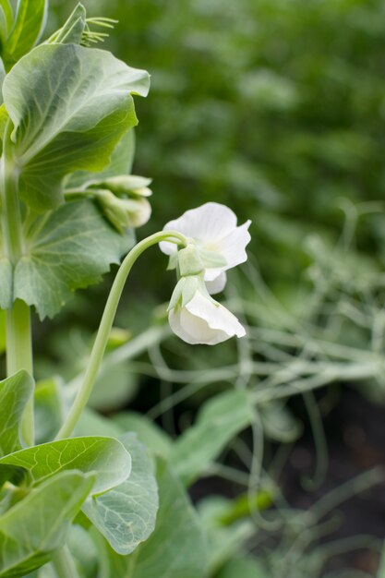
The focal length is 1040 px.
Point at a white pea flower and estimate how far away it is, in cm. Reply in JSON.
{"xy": [198, 306], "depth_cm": 31.9}
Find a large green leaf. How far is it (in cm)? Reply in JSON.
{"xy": [127, 503], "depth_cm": 34.4}
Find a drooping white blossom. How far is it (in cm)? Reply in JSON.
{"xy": [212, 240], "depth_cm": 34.3}
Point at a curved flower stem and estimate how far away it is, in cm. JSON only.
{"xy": [108, 325], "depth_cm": 33.4}
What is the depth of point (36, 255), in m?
0.375
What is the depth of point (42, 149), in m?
0.343
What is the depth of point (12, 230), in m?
0.358
